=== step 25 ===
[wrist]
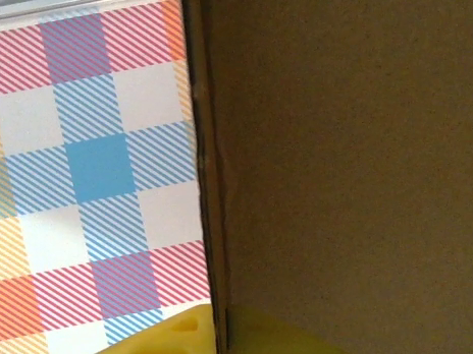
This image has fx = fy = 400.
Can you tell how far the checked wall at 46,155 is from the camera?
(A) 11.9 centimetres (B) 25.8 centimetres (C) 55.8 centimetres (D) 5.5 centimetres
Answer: C
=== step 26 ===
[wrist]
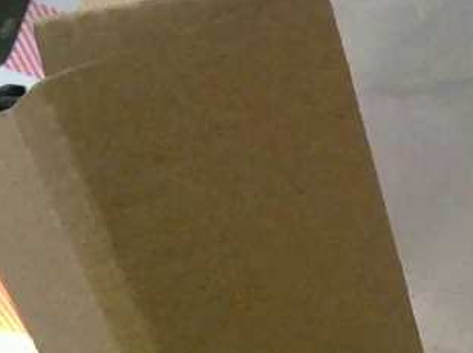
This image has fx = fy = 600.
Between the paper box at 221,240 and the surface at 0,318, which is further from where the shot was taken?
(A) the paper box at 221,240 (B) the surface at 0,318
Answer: B
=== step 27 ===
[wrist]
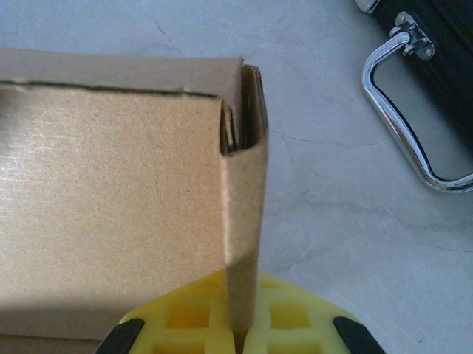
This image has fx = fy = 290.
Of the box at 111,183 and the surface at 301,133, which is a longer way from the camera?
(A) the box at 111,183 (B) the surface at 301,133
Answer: B
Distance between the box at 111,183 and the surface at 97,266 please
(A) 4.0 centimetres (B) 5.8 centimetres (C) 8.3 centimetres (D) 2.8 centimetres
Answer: A
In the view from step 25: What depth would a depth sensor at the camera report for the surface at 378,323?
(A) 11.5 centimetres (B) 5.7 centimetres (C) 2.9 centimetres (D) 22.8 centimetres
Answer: A
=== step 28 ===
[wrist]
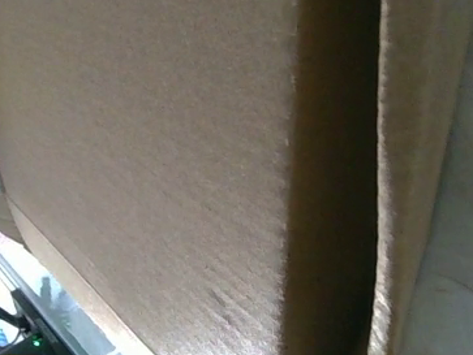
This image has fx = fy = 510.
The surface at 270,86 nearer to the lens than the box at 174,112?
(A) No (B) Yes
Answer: B
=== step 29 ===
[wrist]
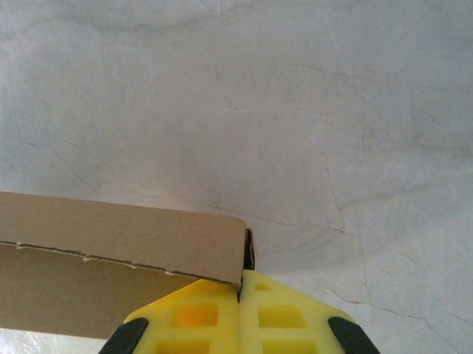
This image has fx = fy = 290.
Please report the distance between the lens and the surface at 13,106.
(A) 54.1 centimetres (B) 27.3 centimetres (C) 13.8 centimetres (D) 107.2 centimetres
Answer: B
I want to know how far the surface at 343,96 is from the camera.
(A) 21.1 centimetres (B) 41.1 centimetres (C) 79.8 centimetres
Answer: A
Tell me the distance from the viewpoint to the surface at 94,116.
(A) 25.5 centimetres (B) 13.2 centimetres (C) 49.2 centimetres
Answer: A
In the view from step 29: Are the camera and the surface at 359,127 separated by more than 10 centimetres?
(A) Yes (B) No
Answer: A
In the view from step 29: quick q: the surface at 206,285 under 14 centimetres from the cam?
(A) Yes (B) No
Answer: A
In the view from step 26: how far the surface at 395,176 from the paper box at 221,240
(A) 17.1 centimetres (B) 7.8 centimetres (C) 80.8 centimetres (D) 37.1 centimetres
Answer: D
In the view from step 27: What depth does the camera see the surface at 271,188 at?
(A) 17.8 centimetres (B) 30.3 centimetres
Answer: A
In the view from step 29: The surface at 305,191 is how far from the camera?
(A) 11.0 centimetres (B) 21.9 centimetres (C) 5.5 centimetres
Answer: B
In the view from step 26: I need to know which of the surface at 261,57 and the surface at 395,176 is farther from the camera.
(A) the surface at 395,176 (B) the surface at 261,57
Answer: A
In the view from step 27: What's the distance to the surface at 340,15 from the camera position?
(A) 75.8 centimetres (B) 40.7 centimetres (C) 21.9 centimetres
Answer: C
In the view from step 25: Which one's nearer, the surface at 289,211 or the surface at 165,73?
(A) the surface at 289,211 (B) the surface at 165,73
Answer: A
